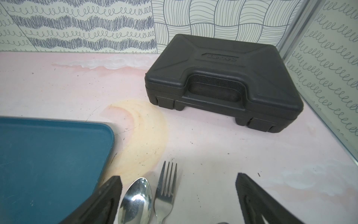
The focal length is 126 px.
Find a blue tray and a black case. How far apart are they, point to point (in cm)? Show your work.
Blue tray: at (58, 155), depth: about 18.2 cm
Black case: at (223, 77), depth: about 20.9 cm
Difference in the image plane: about 27.4 cm
Depth difference = 20.9 - 18.2 = 2.7 cm
Distance = sqrt(difference in the image plane^2 + depth difference^2) = sqrt(27.4^2 + 2.7^2) = 27.5 cm
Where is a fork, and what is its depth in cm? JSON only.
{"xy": [166, 186], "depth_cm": 15.6}
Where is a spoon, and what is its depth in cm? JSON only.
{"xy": [135, 199], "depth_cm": 13.5}
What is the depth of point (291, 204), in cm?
14.8
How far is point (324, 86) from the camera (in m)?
0.304
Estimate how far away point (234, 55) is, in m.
0.243
